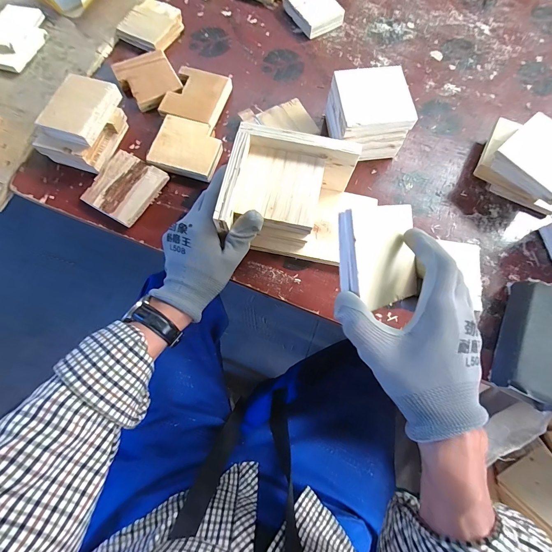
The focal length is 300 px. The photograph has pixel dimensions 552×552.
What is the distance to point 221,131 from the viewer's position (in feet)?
1.47

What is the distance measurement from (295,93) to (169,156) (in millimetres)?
227

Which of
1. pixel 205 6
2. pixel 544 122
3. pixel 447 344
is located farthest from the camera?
pixel 205 6

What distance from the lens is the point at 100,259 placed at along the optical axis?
1.29 metres

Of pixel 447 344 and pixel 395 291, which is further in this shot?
pixel 395 291

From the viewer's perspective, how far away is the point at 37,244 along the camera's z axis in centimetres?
113.3

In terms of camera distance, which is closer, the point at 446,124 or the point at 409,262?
the point at 409,262

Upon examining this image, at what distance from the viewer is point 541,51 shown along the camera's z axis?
0.50 m

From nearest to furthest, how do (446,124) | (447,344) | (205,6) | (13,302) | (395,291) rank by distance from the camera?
1. (447,344)
2. (395,291)
3. (446,124)
4. (205,6)
5. (13,302)

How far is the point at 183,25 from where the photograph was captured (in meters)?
0.50

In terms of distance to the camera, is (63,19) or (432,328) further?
(63,19)

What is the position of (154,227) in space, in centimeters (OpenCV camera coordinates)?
(-16.8, -6.7, 40.9)

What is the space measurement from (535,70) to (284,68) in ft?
1.36

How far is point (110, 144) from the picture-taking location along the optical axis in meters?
0.42

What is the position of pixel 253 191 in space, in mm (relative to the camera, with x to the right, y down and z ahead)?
(-26, -97, 340)

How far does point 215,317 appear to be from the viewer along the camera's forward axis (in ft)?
1.88

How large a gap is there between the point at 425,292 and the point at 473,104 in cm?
41.8

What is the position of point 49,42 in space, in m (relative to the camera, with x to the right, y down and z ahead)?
(-0.372, -0.384, 0.490)

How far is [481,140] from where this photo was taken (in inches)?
17.81

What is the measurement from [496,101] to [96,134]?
0.60 meters

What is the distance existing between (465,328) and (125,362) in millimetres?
295

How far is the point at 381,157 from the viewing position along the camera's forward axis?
1.433ft

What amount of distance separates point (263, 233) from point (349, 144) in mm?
144
